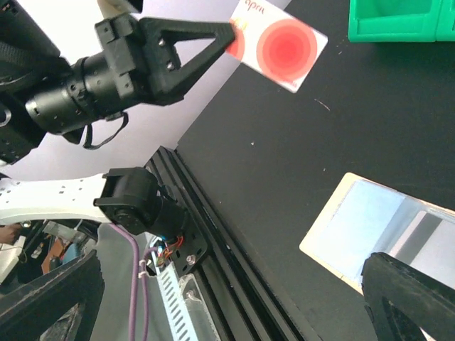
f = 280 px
Relative to the end effector, the red-and-white card falls on the right.
Relative to the camera, the red-and-white card sits at a depth of 241 mm.
